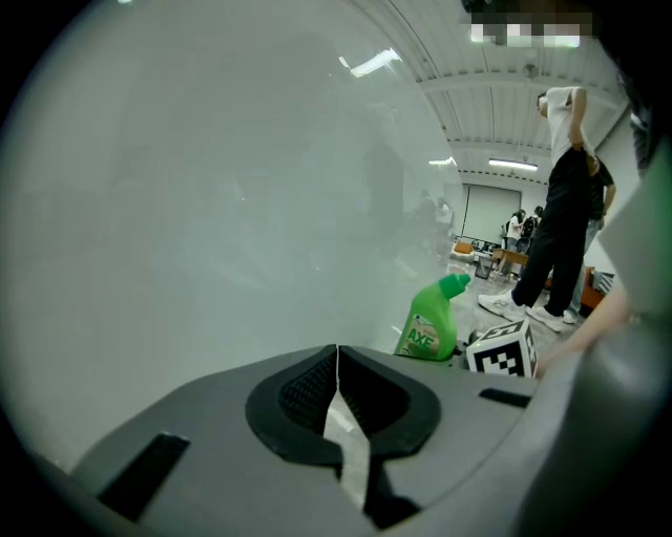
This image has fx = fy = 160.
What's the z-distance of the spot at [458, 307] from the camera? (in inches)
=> 26 in
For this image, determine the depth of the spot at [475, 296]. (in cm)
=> 89 cm
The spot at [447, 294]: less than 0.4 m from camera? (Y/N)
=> Y
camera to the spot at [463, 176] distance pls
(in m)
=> 3.97 m
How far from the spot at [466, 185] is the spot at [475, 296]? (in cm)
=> 549 cm
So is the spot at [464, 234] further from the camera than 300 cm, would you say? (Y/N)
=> Y
